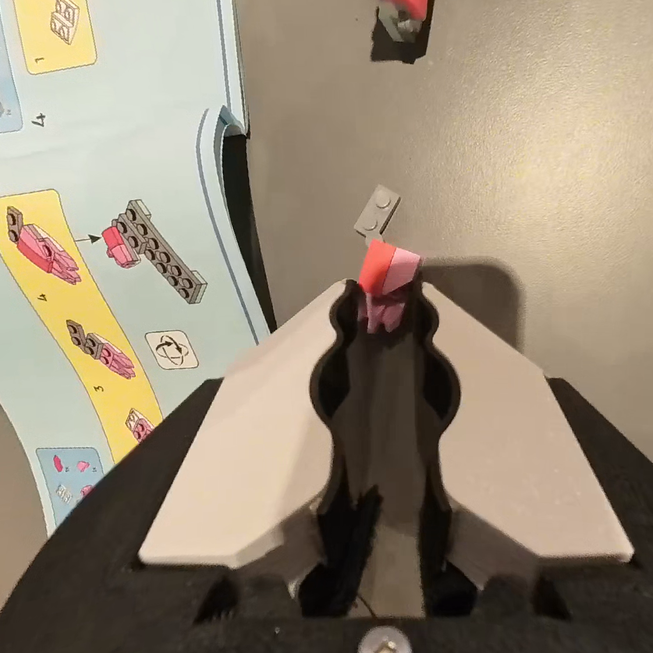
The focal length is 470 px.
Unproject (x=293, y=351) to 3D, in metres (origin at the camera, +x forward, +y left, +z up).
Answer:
(0.106, 0.006, -0.006)

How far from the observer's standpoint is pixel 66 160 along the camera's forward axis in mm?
160

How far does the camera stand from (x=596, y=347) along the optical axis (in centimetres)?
13.4

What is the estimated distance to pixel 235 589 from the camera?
0.06m

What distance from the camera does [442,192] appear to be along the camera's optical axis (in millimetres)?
144

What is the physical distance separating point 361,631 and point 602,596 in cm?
3.1

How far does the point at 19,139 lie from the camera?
193mm

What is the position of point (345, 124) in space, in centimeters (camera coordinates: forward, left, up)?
(15.1, -0.8, 6.4)

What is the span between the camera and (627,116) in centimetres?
12.2

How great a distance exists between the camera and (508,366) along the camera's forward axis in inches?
3.73

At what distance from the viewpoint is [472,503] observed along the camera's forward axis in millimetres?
68

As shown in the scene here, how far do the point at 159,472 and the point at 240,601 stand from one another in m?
0.03

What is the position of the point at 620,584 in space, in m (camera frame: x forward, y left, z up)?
(0.055, -0.039, -0.034)

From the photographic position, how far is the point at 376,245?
143 millimetres
